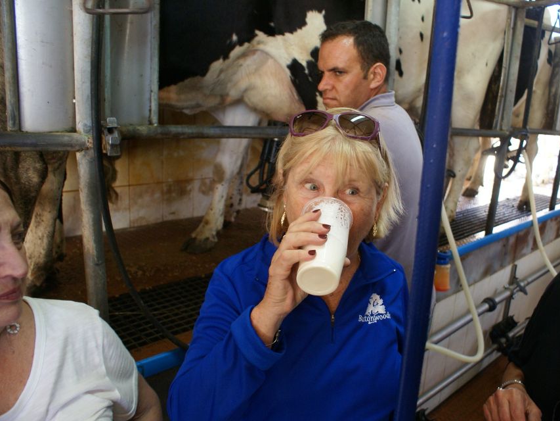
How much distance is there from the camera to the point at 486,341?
128 inches

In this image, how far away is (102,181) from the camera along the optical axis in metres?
1.33

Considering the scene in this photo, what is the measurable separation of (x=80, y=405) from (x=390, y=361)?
2.22 ft

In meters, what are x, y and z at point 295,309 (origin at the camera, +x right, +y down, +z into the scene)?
(0.03, 0.22, 1.04)

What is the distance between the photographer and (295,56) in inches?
115

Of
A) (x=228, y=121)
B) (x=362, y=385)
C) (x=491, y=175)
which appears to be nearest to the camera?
(x=362, y=385)

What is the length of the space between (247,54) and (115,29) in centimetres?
151

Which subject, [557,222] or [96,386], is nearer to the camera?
[96,386]

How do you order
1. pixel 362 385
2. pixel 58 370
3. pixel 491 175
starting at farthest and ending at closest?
1. pixel 491 175
2. pixel 362 385
3. pixel 58 370

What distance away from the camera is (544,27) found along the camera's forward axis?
3.54 meters

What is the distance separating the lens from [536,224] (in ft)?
8.89

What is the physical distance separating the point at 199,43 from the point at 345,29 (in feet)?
3.11

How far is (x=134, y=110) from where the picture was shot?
1.51 metres

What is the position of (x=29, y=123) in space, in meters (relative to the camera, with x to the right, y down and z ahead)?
(-0.68, -0.23, 1.26)

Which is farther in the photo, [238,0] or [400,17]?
[400,17]

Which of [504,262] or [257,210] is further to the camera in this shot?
[257,210]

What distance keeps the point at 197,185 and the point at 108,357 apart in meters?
3.28

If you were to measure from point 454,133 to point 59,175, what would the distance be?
1.95m

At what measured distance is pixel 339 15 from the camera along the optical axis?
2869mm

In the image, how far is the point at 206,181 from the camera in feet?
14.1

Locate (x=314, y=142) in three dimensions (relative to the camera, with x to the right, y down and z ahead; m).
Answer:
(0.08, -0.15, 1.06)

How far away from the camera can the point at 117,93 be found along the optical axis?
1.47 m

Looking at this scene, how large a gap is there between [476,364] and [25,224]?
278cm
